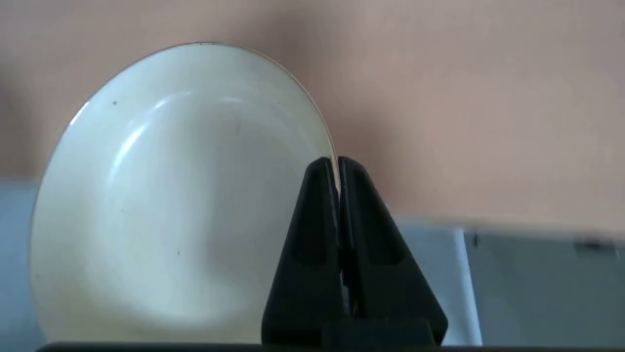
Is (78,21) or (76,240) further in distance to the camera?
(78,21)

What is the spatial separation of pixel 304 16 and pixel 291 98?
0.306 ft

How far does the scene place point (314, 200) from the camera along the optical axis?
10.0 cm

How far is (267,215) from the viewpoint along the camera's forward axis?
0.15 meters

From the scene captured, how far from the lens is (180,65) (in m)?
0.15

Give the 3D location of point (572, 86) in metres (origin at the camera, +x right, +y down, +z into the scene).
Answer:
(0.133, -0.045, 0.161)

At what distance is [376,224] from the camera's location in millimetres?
89

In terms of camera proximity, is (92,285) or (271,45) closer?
(92,285)

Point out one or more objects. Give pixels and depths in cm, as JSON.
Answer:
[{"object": "shallow bowl", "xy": [175, 195], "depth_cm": 16.2}]

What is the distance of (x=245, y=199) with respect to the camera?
0.15m

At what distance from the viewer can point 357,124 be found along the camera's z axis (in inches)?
7.23

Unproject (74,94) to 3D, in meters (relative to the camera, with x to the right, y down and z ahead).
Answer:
(-0.181, -0.062, 0.243)

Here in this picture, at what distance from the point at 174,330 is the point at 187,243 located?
0.04 metres

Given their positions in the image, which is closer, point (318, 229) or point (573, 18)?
point (318, 229)

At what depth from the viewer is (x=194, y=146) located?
0.533ft

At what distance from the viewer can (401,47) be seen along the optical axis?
18.6cm

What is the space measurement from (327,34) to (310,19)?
1.8 centimetres

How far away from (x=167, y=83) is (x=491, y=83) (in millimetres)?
169
